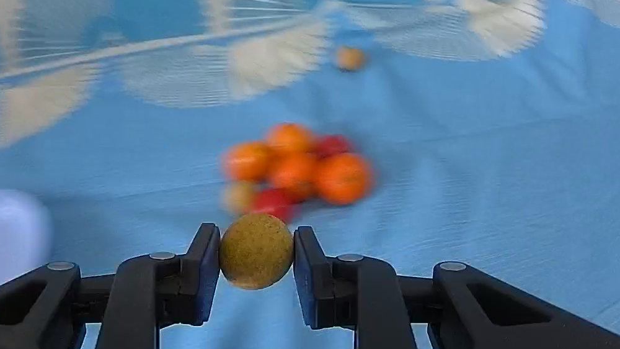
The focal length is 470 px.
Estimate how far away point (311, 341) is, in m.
0.257
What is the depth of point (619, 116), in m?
0.352
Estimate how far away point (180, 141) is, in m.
0.442
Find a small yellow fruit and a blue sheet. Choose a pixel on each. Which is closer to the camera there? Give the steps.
Small yellow fruit: pixel (257, 244), depth ≈ 13.0 cm
Blue sheet: pixel (588, 166), depth ≈ 32.0 cm
Depths: 13.0 < 32.0
Answer: small yellow fruit
